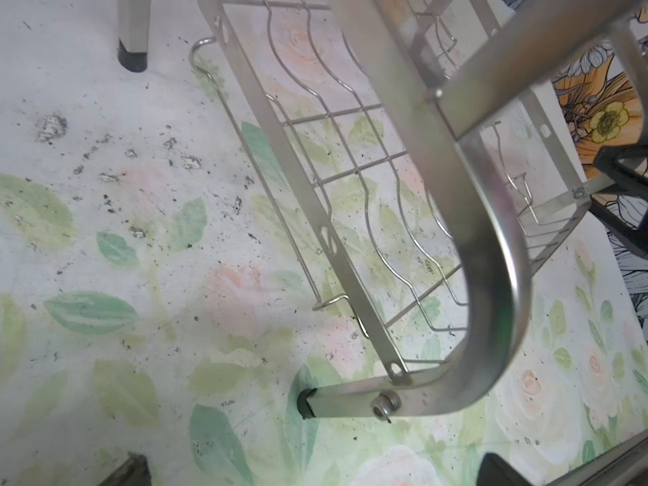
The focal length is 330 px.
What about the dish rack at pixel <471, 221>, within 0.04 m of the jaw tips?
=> no
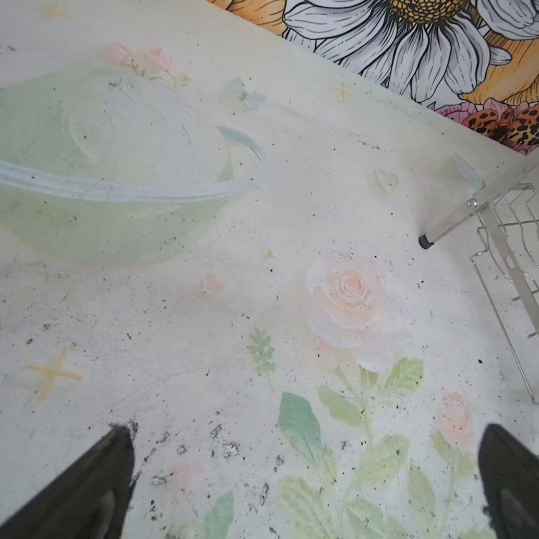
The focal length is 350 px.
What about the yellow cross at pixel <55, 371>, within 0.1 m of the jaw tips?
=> no
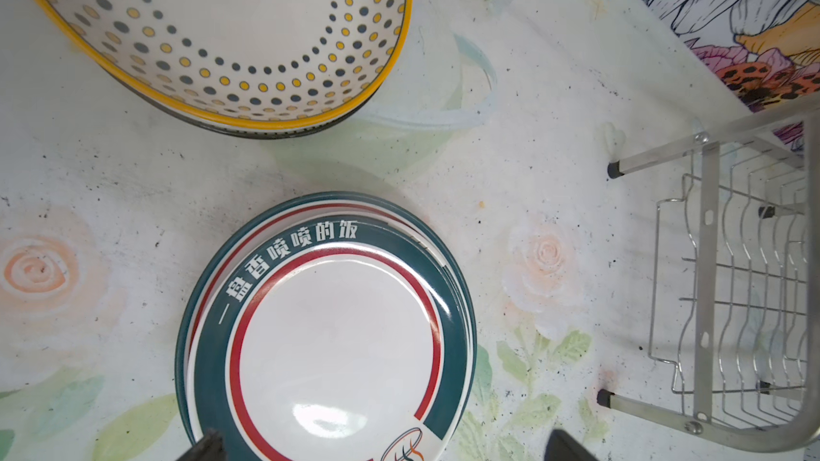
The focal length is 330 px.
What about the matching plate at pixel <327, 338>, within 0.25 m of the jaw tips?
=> yes
